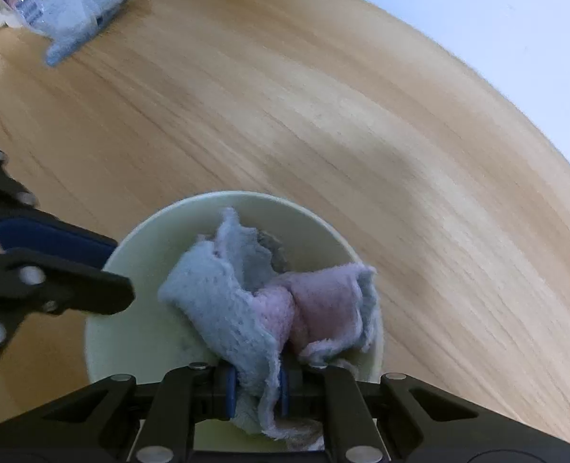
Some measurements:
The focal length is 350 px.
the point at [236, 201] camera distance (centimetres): 14.1
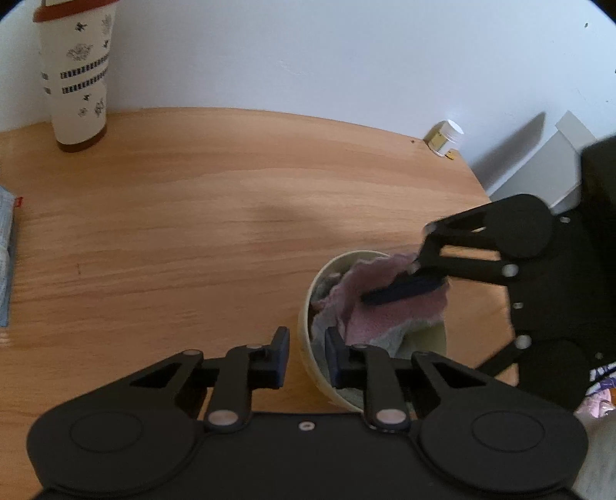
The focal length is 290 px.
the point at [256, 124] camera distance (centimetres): 34.2
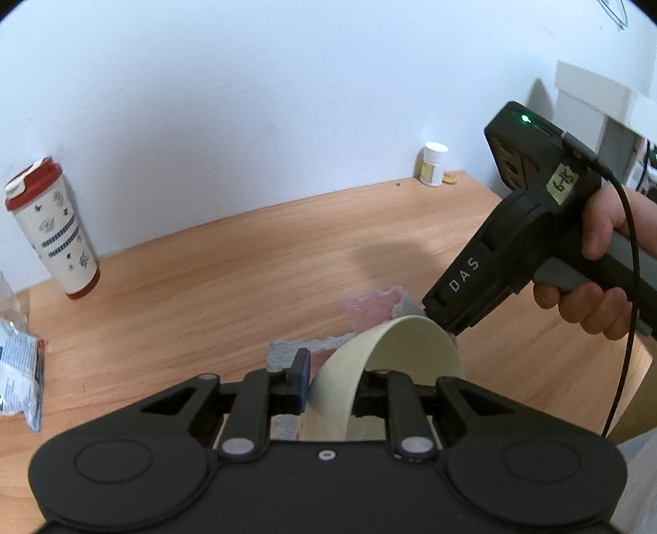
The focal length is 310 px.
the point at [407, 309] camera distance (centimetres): 31.9
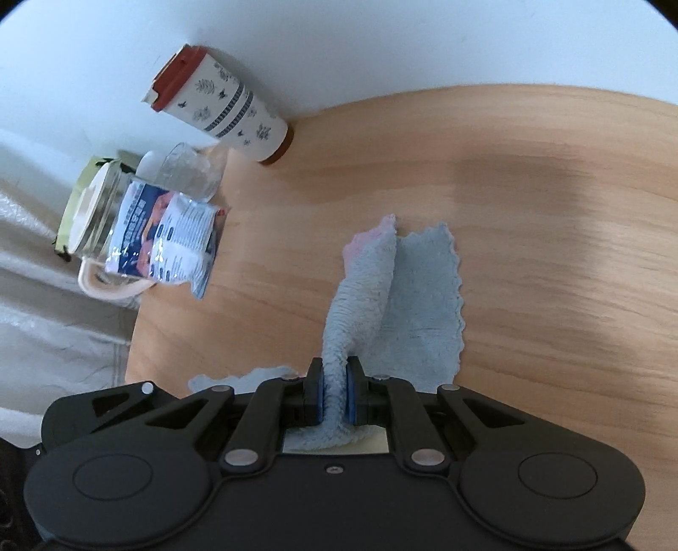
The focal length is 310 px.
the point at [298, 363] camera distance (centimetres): 27.2
